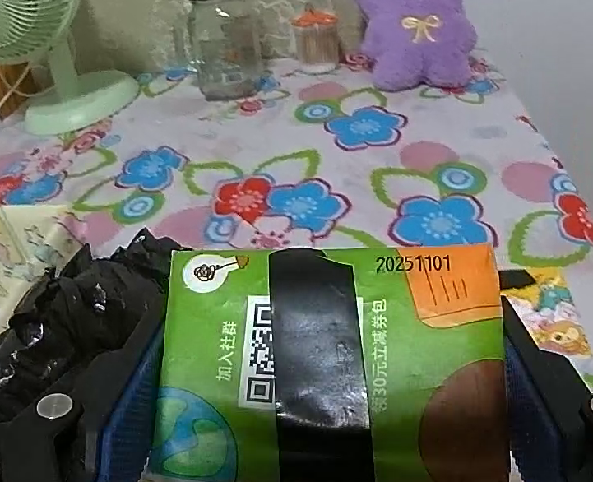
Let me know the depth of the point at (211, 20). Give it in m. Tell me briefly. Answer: Estimated at 0.536 m.
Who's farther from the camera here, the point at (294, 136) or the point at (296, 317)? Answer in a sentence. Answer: The point at (294, 136) sits farther back.
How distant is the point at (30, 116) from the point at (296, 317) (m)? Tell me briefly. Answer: About 0.650 m, straight-line.
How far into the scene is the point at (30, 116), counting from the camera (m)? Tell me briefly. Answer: 0.610 m.
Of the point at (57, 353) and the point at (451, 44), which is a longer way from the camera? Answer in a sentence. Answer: I think the point at (451, 44).
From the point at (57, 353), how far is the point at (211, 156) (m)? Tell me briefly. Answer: Close to 0.378 m.
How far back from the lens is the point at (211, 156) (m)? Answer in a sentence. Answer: That's 0.491 m.
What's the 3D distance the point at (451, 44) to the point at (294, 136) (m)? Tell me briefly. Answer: Just about 0.217 m.
